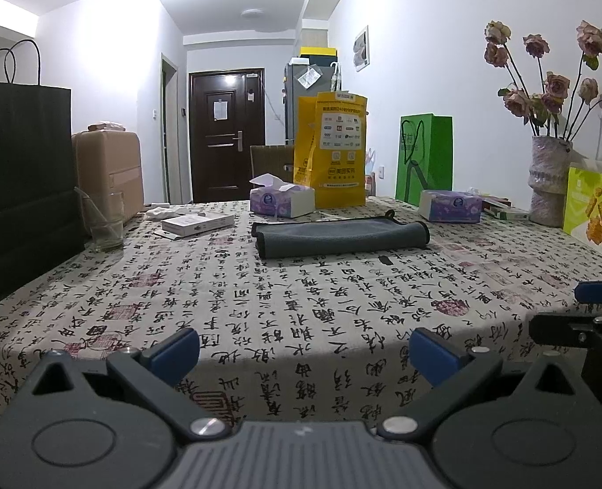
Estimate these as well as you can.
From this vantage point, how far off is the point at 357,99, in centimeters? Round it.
79 centimetres

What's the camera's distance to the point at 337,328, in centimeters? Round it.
31 centimetres

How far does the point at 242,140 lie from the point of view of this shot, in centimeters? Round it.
477 centimetres

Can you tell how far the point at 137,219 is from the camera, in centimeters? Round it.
80 centimetres

